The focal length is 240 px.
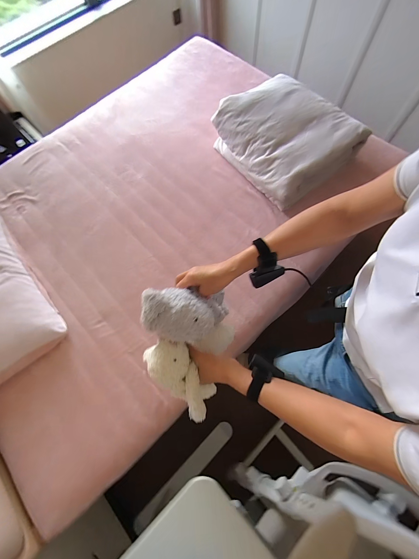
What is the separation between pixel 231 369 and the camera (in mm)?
453

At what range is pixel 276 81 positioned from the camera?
41.73 inches

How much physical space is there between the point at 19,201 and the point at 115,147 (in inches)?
21.55

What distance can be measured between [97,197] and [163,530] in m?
1.22

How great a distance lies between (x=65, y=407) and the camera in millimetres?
803

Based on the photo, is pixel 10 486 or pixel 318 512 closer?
pixel 318 512

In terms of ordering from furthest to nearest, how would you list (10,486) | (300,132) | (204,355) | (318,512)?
(300,132) > (10,486) > (318,512) > (204,355)

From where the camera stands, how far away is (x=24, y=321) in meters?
0.83

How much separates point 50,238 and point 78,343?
509 mm

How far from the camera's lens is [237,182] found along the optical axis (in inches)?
43.22

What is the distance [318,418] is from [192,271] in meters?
0.33

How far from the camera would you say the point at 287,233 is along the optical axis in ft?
1.38

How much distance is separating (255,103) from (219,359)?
104.7 cm

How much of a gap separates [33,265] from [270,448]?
4.366 feet

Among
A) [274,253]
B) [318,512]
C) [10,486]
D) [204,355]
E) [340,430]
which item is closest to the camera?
[340,430]

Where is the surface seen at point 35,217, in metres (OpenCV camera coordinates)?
(-0.819, -0.292, 1.109)

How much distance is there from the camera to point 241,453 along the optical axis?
1.15 m

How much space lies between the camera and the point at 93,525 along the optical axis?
92.1cm

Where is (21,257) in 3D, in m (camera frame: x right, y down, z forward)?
(-0.803, -0.096, 1.004)

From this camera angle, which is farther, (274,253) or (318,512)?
(318,512)

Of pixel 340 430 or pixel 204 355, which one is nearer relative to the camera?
pixel 340 430

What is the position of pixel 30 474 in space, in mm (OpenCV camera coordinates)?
(-579, 630, 761)

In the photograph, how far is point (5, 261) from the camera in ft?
3.13
